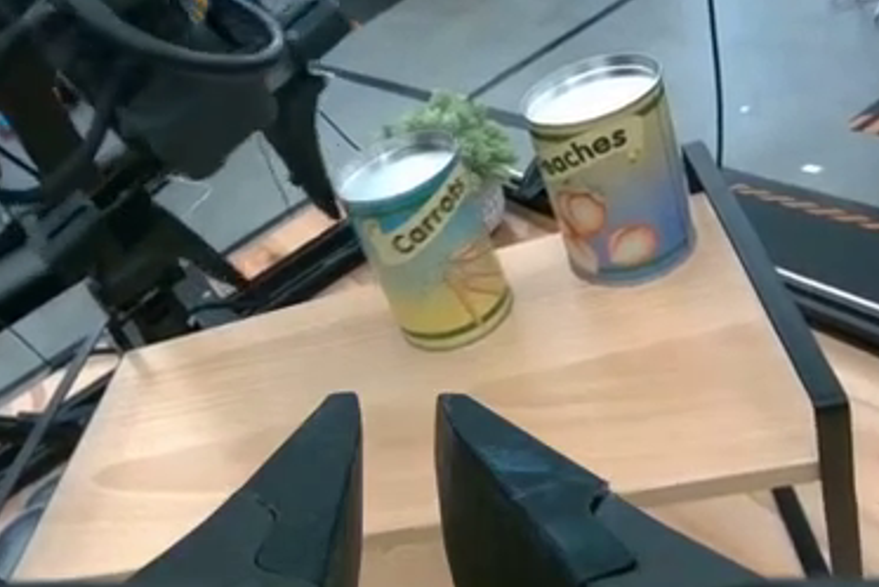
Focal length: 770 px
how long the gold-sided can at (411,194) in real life At full length, the gold-sided can at (411,194) measures close to 116 millimeters.
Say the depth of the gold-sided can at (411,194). The gold-sided can at (411,194) lies at roughly 368 millimeters from the camera.
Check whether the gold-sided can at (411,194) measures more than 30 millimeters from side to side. yes
